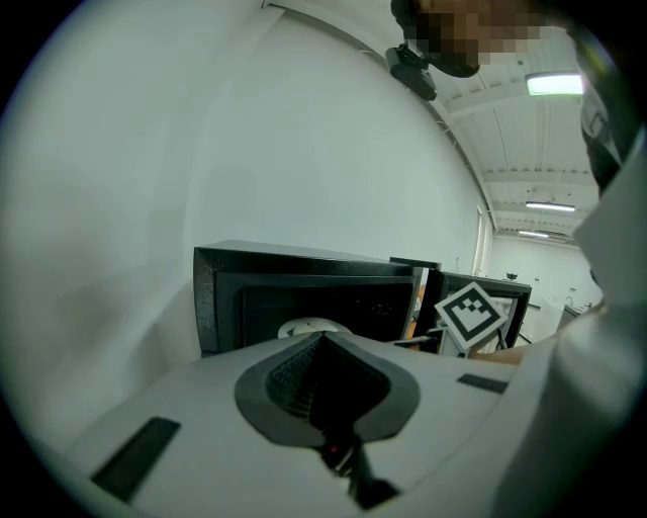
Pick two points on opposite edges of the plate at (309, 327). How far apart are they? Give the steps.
Real span: about 13.4 cm
Edge pixels: (279, 328), (341, 324)
Apparent span = sqrt((341 - 279)^2 + (328 - 324)^2) = 62 px
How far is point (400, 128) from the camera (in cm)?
89.4
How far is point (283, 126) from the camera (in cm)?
54.6
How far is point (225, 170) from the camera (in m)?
0.476
